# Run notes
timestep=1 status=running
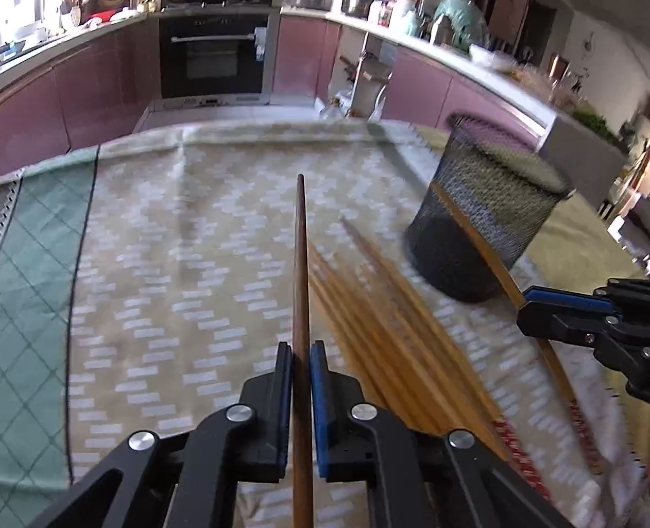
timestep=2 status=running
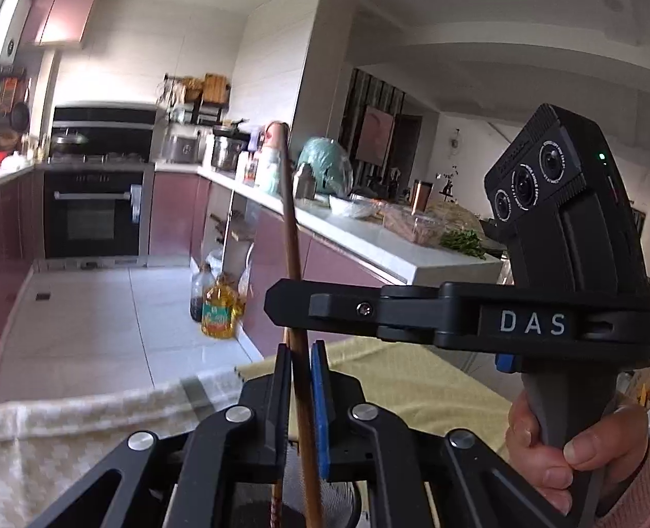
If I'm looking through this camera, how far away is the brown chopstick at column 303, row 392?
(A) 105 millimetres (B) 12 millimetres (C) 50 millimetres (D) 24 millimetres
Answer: A
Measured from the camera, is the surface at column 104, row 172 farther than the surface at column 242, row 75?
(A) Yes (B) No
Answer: B
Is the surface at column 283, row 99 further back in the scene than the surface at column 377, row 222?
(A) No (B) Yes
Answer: B
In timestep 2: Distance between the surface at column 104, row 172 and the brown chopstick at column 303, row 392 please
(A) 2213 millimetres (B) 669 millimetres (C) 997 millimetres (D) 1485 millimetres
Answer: A
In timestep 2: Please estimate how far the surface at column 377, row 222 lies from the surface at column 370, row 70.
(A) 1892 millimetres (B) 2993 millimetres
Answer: B
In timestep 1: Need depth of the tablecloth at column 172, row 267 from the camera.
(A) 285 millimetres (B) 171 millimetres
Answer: B
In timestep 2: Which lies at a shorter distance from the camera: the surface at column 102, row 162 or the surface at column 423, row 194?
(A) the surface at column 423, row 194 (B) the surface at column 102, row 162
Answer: A
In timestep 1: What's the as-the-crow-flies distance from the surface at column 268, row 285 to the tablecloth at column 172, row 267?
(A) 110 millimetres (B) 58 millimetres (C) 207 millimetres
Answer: B
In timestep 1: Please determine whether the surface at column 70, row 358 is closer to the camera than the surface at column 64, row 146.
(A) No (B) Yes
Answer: B
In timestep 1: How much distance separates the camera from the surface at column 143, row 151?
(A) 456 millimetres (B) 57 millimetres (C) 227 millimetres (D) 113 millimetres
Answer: C
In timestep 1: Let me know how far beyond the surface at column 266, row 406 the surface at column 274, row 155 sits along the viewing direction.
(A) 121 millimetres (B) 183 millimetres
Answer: B
